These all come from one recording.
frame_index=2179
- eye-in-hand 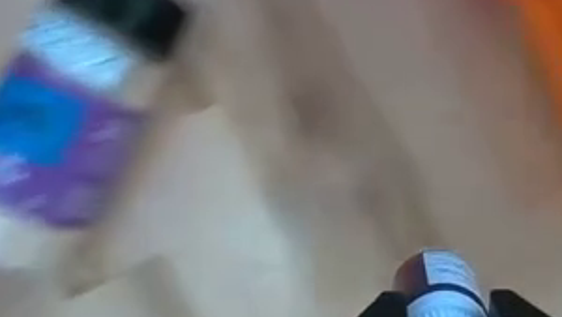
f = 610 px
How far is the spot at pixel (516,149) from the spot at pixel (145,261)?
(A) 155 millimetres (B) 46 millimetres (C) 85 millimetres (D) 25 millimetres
A
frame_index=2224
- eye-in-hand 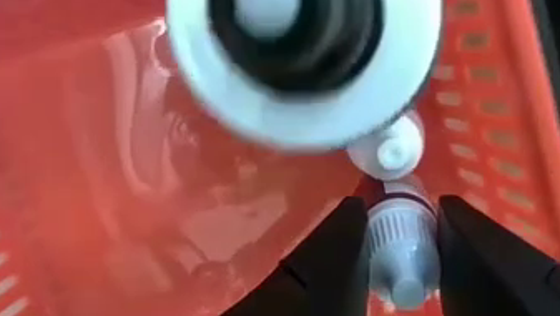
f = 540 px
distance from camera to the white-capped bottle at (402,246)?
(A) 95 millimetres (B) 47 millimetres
A
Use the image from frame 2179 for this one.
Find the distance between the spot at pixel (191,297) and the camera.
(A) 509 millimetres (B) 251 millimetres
B
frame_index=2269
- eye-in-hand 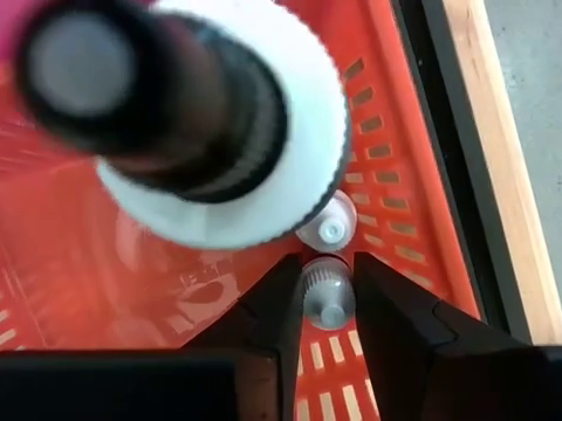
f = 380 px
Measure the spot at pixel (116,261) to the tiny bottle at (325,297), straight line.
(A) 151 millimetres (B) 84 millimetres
B
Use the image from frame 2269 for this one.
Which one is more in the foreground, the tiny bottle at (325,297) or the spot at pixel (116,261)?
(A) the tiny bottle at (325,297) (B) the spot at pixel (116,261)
A
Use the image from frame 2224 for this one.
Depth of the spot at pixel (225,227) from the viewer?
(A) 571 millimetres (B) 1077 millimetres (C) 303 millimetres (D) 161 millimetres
D
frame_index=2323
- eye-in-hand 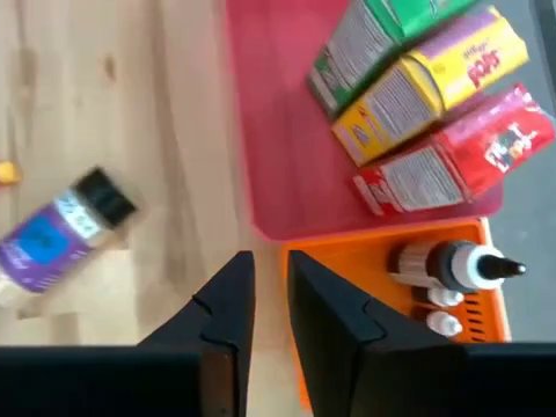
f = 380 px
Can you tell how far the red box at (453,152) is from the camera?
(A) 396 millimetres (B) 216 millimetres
B
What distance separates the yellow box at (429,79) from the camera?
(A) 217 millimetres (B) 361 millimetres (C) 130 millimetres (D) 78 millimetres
A
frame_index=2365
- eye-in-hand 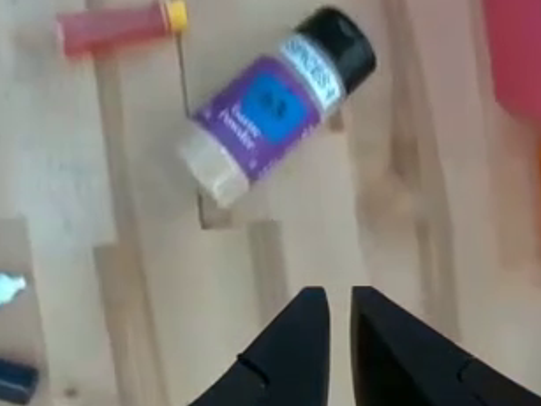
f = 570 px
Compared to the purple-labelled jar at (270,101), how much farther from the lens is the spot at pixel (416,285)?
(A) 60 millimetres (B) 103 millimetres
A
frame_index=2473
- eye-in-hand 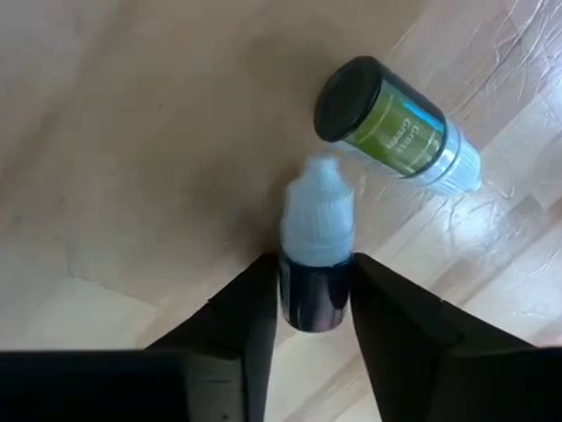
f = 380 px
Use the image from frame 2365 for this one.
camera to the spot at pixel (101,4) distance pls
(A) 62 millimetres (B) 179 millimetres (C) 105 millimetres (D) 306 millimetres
D
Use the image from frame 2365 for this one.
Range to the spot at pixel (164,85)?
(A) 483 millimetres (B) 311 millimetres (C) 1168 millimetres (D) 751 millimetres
B
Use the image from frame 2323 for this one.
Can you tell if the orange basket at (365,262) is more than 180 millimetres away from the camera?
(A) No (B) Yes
B
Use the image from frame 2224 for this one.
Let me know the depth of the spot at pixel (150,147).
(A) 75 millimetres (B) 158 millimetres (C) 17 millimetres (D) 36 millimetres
B
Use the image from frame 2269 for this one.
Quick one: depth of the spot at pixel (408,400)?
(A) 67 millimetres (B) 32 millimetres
A
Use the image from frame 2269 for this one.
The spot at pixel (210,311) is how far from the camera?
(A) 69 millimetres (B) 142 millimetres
B
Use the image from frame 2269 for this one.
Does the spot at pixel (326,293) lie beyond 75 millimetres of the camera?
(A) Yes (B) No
A
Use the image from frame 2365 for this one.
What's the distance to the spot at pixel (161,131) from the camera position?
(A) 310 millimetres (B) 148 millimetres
A
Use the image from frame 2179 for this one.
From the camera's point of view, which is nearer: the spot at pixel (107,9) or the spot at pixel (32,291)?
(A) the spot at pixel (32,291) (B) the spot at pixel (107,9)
B
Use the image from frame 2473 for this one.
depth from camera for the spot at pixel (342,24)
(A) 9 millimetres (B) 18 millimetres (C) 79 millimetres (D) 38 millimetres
C
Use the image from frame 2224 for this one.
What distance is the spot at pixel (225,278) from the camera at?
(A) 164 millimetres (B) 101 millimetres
A
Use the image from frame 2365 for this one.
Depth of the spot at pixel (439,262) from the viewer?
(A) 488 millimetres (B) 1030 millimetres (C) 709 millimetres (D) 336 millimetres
D
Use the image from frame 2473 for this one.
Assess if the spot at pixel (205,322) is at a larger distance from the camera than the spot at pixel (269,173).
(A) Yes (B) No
B
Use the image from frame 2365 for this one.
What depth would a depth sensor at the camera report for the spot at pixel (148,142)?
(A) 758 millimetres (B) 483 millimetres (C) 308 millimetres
C
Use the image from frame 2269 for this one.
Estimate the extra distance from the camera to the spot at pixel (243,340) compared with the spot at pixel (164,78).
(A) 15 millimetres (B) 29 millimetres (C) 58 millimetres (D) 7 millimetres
B
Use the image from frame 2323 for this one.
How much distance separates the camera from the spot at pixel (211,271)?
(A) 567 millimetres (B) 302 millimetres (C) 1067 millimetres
B
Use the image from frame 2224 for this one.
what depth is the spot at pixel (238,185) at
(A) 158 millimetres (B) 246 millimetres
A
